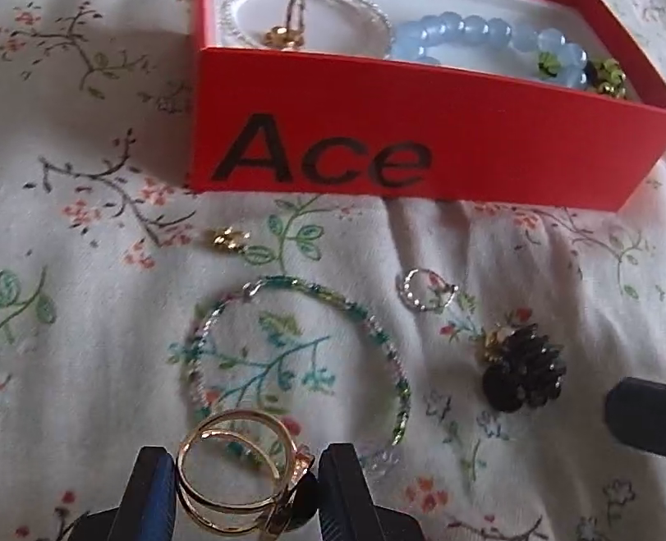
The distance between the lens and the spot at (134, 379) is 14.6 cm.
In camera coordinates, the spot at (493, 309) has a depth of 19.7 cm.
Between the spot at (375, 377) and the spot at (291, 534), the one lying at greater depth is the spot at (375, 377).
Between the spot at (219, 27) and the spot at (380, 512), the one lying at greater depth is the spot at (219, 27).
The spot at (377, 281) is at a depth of 18.9 cm.
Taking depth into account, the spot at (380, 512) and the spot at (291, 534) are 5.0 cm apart.
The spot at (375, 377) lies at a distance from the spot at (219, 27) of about 12.1 cm.
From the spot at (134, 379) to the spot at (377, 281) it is 8.1 cm.
